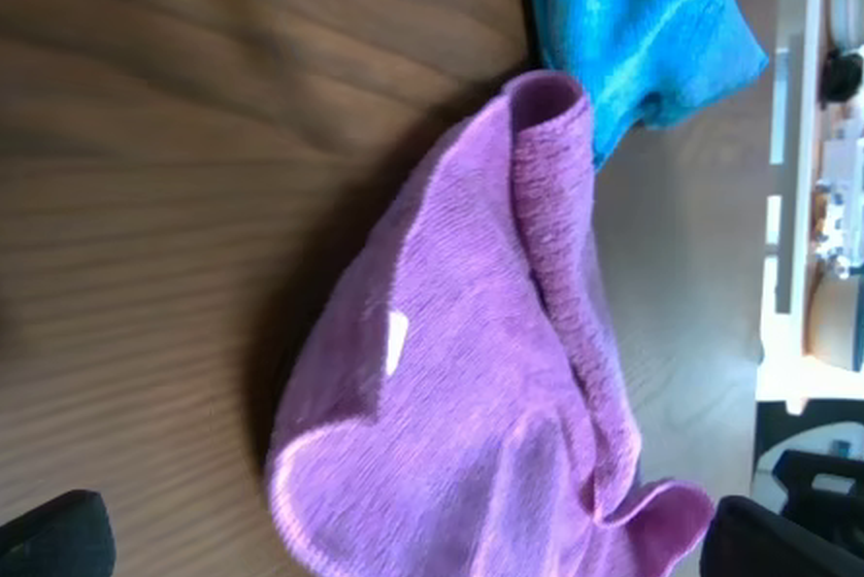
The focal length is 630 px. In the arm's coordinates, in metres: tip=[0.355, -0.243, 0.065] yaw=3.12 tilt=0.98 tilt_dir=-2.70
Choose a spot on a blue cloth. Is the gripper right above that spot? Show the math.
Blue cloth: at (639, 22)
Going straight down, the gripper lands at: (127, 435)
Error right in the image ≈ 0.183 m
Error up in the image ≈ 0.133 m
Image right, in the arm's axes = (cos(yaw), sin(yaw)) = (cos(3.12), sin(3.12)) = (-1.000, 0.022)
Image up, in the arm's axes = (-sin(yaw), cos(yaw)) = (-0.022, -1.000)
Move = error right × image right + error up × image up = 0.183 × (-1.000, 0.022) + 0.133 × (-0.022, -1.000) = (-0.186, -0.129) m
Goal = tip + move = (0.355, -0.243) + (-0.186, -0.129) = (0.169, -0.372) m
Distance to move = √((-0.186)² + (-0.129)²) = 0.226 m
Lined up (within 0.02 m)? 0.226 ≥ 0.02, so no
